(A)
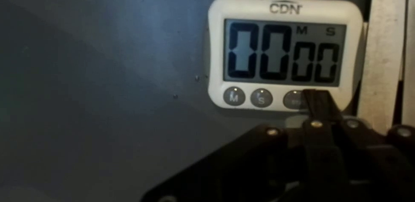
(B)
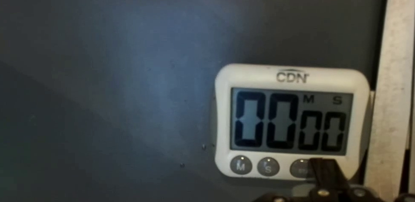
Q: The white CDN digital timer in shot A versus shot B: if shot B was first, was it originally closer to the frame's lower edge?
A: yes
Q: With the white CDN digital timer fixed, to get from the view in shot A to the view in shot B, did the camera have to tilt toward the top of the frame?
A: yes
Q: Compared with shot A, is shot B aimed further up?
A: yes
